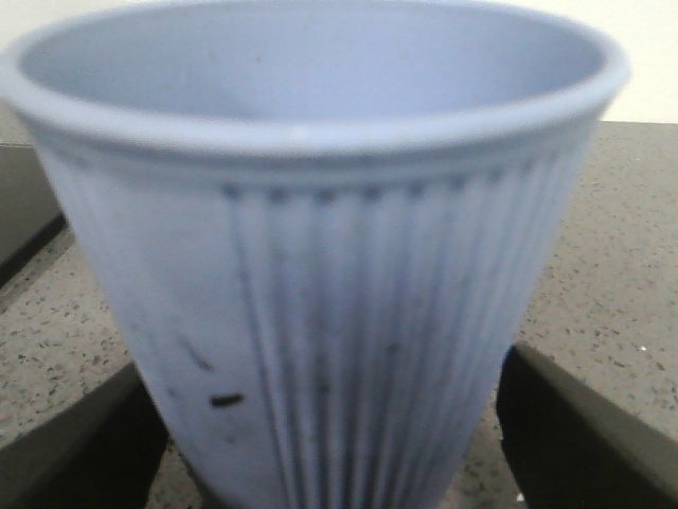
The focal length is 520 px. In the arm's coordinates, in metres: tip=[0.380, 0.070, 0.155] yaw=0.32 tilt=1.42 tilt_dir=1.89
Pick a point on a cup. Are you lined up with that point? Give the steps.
Cup: at (319, 244)
Where the gripper would land if lowered vertically: (351, 481)
Offset right in the picture ≈ -0.002 m
Offset up in the picture ≈ -0.040 m (measured in the arm's xy plane; from this camera angle, the point appears above the landing spot)
Picture right, in the arm's axes = (cos(yaw), sin(yaw)) = (cos(0.32), sin(0.32)) = (0.949, 0.315)
Picture up, in the arm's axes = (-sin(yaw), cos(yaw)) = (-0.315, 0.949)
Move = offset right * picture right + offset up * picture up = -0.002 * (0.949, 0.315) + (-0.040) * (-0.315, 0.949) = (0.011, -0.039) m
Goal = tip + move = (0.380, 0.070) + (0.011, -0.039) = (0.391, 0.031) m
Length of the move = sqrt(0.011^2 + (-0.039)^2) = 0.041 m
Lined up (within 0.02 m)? 0.041 >= 0.02, so no
